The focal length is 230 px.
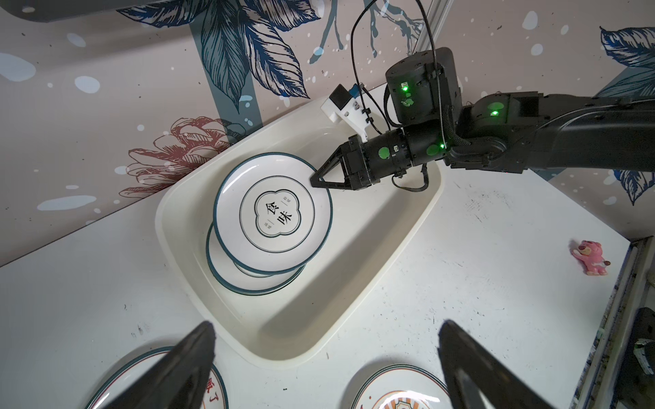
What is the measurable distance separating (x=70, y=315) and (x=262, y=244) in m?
0.30

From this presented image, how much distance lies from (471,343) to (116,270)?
19.75 inches

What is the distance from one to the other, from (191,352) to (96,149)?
1.447 ft

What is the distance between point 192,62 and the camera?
37.4cm

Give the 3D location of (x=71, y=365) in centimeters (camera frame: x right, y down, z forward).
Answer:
(-34.8, 21.2, 31.4)

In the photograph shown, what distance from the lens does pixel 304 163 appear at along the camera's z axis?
0.38m

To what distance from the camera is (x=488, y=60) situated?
0.62m

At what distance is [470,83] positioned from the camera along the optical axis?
2.248ft

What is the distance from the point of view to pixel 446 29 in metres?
0.67

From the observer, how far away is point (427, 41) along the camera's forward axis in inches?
27.96

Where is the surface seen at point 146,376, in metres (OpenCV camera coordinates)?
(-0.051, 0.048, 0.066)

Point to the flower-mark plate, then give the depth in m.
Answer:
(273, 212), 0.368 m

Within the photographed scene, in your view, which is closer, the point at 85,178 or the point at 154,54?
the point at 154,54

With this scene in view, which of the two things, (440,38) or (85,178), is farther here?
(440,38)

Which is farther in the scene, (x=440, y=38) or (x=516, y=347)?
(x=440, y=38)

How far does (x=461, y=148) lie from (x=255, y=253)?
0.994 feet

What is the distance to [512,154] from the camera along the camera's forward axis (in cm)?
24.4

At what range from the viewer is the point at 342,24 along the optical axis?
51.5 centimetres
